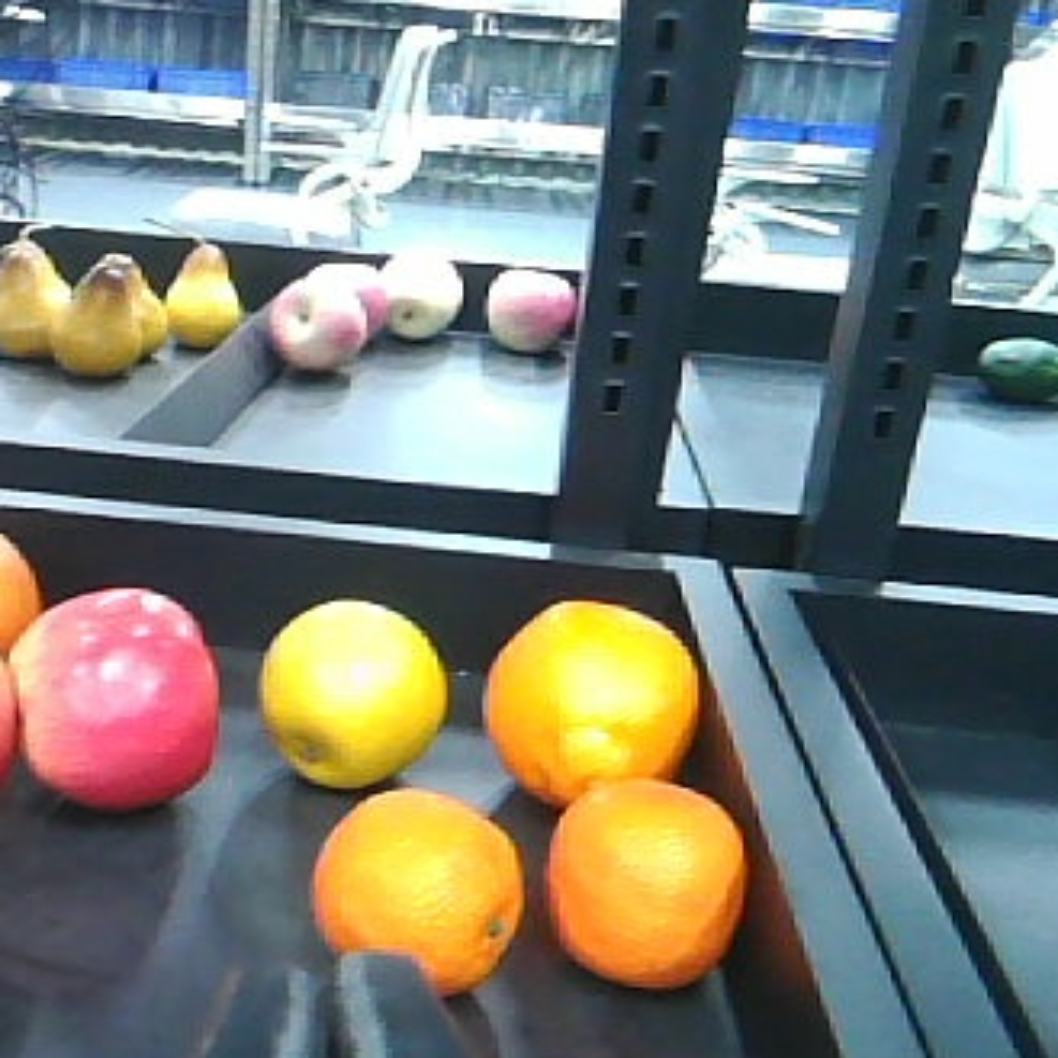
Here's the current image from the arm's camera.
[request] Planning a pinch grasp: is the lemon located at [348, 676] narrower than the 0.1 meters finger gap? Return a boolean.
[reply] true
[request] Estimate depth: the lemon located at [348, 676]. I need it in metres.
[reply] 0.685 meters
